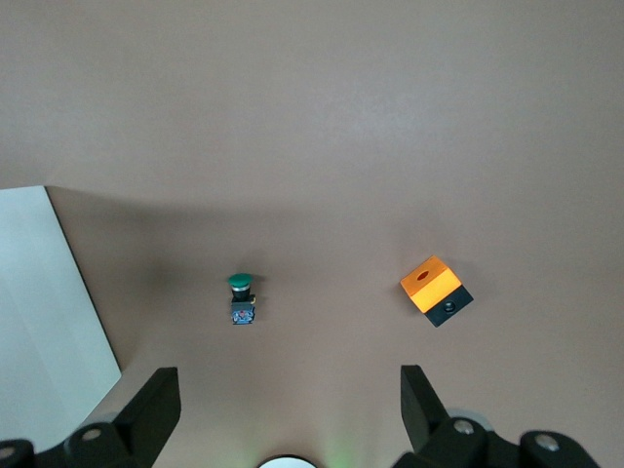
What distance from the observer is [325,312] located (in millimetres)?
646

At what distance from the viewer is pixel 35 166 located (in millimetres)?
593

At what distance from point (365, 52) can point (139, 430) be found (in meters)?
0.56

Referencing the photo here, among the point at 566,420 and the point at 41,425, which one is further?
the point at 566,420

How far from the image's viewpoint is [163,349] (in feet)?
2.18

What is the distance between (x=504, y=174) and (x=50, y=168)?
2.360 feet

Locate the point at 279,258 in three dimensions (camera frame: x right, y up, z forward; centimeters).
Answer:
(-5.8, -3.9, 62.6)

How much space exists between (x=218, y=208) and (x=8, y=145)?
1.118ft

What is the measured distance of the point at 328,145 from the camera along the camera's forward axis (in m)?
0.58

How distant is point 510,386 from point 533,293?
179mm

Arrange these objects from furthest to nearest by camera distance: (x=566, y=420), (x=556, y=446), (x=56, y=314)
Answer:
(x=566, y=420) > (x=56, y=314) > (x=556, y=446)

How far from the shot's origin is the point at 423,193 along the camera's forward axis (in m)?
0.60

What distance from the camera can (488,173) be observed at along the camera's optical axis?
59.1 centimetres

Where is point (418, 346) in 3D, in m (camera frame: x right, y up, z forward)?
(0.183, -0.195, 0.659)

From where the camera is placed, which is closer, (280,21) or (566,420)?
(280,21)

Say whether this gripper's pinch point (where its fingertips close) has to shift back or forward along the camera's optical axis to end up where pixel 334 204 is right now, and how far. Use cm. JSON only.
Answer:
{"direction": "forward", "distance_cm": 44.1}

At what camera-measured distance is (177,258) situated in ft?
2.06

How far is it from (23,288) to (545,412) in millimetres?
876

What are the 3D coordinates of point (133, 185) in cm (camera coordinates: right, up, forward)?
(-29.0, 8.0, 60.0)

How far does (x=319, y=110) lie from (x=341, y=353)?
41.0 cm

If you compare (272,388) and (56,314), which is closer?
(56,314)

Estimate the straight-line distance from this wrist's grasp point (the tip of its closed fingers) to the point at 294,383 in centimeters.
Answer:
55.6

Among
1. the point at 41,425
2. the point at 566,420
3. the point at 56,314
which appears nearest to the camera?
the point at 41,425

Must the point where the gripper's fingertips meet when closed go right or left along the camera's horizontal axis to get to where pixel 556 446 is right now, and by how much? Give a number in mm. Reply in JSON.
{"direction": "right", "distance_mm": 71}

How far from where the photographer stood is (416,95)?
56.7 centimetres

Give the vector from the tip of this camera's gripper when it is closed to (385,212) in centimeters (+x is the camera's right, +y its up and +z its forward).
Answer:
(12.5, 9.7, 44.2)

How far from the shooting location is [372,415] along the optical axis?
693 millimetres
